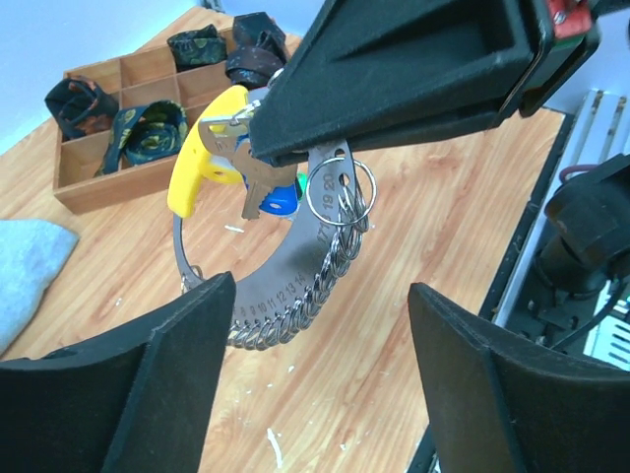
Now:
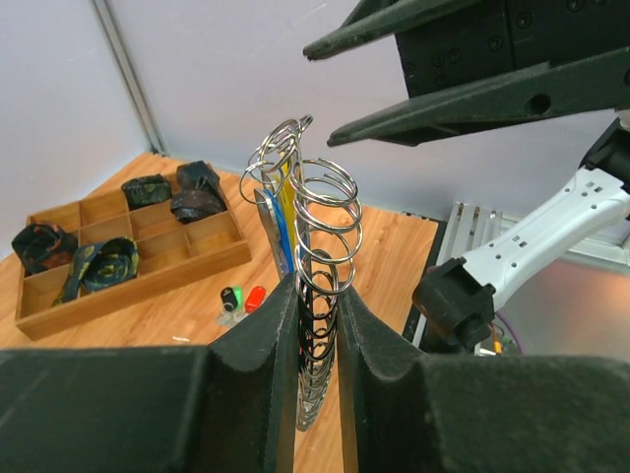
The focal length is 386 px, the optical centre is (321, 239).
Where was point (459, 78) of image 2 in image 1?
out of view
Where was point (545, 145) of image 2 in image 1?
out of view
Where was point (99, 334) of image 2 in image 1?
[144, 214]
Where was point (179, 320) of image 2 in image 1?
[233, 207]
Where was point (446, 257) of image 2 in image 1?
[573, 161]
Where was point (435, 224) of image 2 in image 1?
[560, 116]
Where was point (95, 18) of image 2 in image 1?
out of view
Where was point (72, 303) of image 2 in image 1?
[113, 175]
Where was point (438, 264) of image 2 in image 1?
[561, 169]
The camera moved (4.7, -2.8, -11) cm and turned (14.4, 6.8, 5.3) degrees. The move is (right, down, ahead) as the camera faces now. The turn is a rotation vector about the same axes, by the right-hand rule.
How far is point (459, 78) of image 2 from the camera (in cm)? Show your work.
In image 1: out of view, so can't triangulate
Depth ~ 17.7 cm
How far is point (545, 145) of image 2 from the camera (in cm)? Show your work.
In image 1: out of view, so can't triangulate
Depth ~ 61.0 cm
